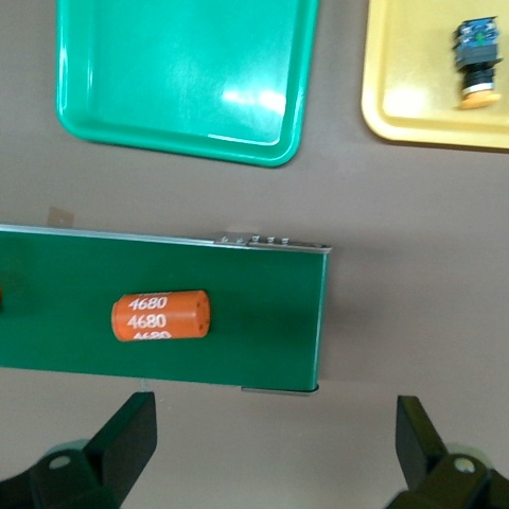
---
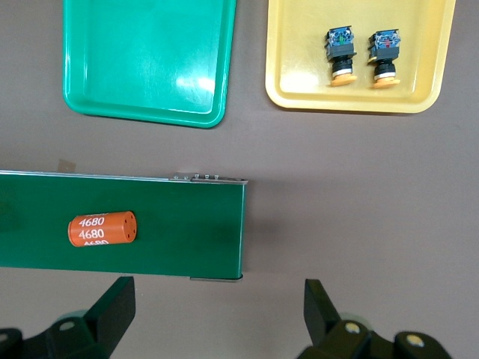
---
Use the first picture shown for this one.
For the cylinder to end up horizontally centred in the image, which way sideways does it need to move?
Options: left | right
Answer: right
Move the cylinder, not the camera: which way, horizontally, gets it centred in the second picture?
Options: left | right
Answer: right
